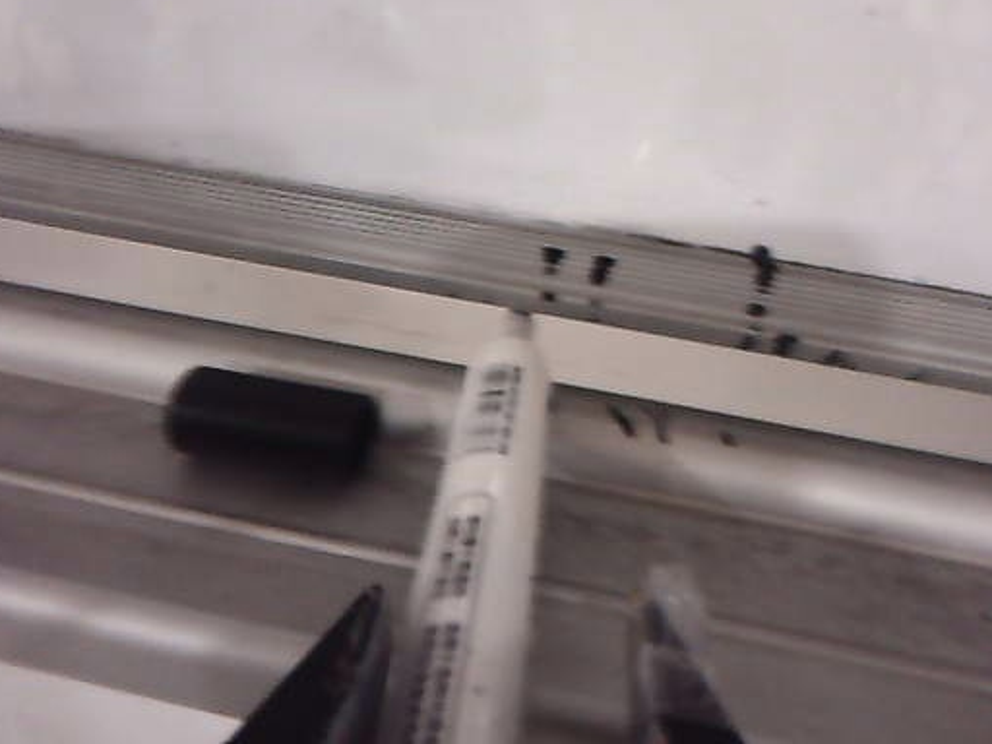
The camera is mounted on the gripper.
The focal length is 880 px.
**The arm must reach the marker seen at (475,560), starting from the loose black cap seen at (274,415); which direction across the image is that, right or left?**
right

**Suppose you skip the marker seen at (475,560) except when it is nearer the camera than the loose black cap seen at (274,415). Do you skip the marker seen at (475,560)?**
no

**Which side of the loose black cap seen at (274,415) needs a block so the marker seen at (475,560) can't slide sideways into it, right or left, from the camera's view?**
right

